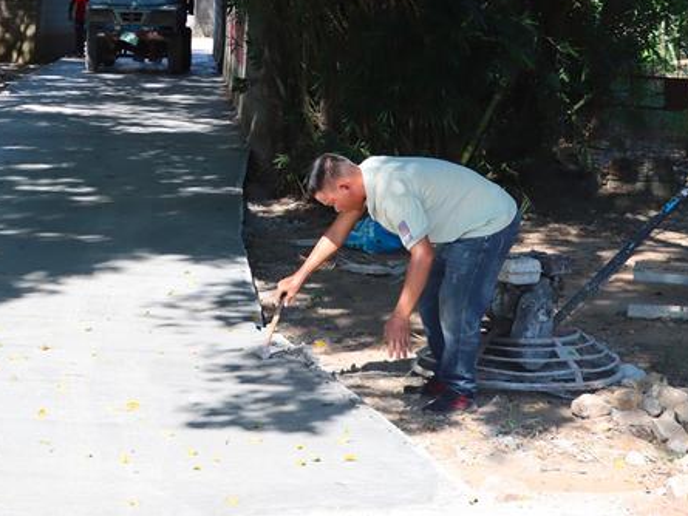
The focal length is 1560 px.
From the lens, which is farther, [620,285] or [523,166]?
[523,166]

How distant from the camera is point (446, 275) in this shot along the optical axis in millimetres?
7172

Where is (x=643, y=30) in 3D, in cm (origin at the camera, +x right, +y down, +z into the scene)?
(263, -200, 1356)

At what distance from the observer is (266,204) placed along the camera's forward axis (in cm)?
1460

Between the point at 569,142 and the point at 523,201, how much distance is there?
1599mm

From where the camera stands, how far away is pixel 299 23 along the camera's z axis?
1345cm

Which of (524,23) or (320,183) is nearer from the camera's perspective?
(320,183)

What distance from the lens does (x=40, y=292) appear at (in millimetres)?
9909

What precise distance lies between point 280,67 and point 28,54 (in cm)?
1784

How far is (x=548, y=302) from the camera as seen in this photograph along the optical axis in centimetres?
779

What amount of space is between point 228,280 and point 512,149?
13.4ft

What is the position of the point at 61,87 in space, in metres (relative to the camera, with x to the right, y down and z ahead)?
(-4.58, -2.77, 25.49)

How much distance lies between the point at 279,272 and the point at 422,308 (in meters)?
4.07

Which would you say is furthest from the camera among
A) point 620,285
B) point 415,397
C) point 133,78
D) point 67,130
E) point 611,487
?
point 133,78

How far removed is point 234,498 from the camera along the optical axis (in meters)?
6.08

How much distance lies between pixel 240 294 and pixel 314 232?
10.3 feet

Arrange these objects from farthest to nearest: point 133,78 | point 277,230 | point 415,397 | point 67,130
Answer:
point 133,78 → point 67,130 → point 277,230 → point 415,397

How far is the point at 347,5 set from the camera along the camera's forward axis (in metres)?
12.6

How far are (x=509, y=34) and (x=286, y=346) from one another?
423cm

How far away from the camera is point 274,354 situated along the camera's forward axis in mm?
8384

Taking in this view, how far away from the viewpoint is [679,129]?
2045 cm

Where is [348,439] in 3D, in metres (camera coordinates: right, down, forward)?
(0.02, 0.79, 6.83)

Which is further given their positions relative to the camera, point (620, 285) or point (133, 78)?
point (133, 78)
